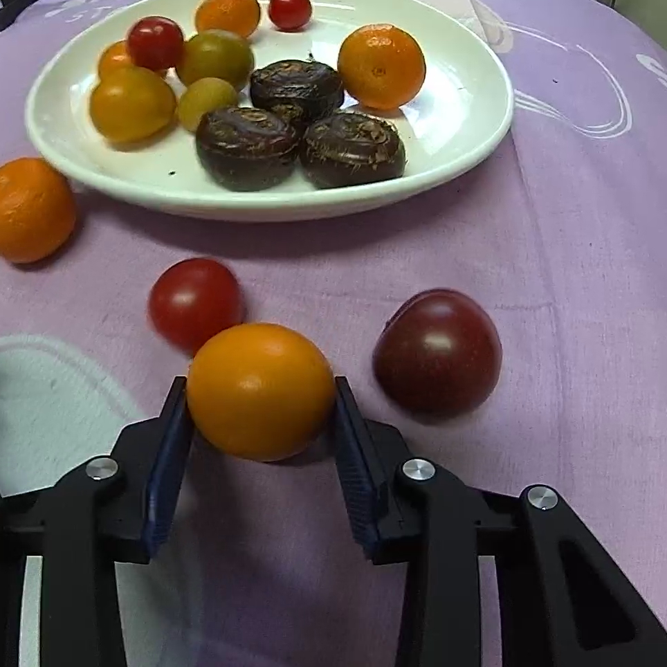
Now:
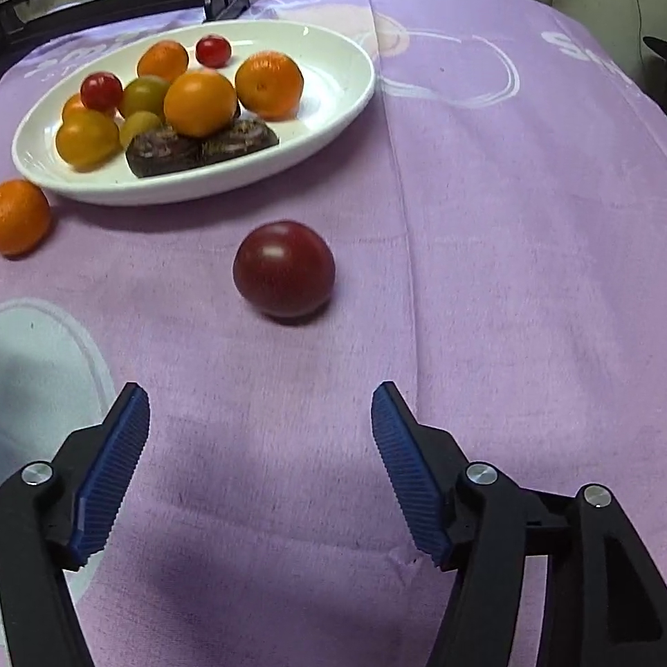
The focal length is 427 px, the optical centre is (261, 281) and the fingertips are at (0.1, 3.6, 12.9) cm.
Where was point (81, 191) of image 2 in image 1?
[124, 191]
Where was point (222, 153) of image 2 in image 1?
[337, 162]
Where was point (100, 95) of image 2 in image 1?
[156, 47]
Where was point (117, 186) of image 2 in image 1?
[181, 196]
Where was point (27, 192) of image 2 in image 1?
[45, 179]
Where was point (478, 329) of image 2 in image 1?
[618, 440]
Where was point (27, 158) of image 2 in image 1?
[45, 124]
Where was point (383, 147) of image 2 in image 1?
[513, 175]
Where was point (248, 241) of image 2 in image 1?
[403, 321]
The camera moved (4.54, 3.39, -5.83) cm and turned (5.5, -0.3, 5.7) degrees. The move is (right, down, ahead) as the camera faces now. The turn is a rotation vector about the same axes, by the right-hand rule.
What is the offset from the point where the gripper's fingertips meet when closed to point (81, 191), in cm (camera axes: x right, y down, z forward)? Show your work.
Same point in image 1: (124, 191)
Lens distortion: too large to triangulate
Estimated depth ≈ 19.4 cm
Right of the camera ≈ -8.9 cm
Down from the camera ≈ -4.4 cm
From the fingertips = (right, down, depth) - fingertips = (-8.9, -4.4, 19.4) - (0.1, 3.6, 12.9) = (-9.0, -8.0, 6.5) cm
Would the fingertips close on that exact spot? no
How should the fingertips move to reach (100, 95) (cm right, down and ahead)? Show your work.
Same point in image 1: (156, 47)
Lens distortion: too large to triangulate
Estimated depth ≈ 24.0 cm
Right of the camera ≈ -10.3 cm
Down from the camera ≈ -11.9 cm
From the fingertips = (right, down, depth) - fingertips = (-10.3, -11.9, 24.0) - (0.1, 3.6, 12.9) = (-10.4, -15.5, 11.1) cm
Would the fingertips close on that exact spot? no
